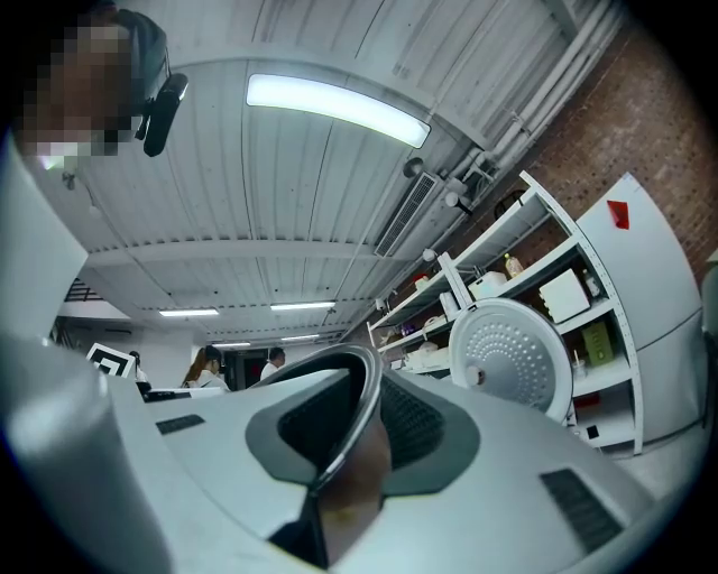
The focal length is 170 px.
What's the range from the camera to pixel x=257, y=334? Answer: About 451 cm
What's the range from the camera to pixel x=508, y=341? Answer: About 22 cm
What's the range from the camera to pixel x=267, y=215? Answer: About 167 cm
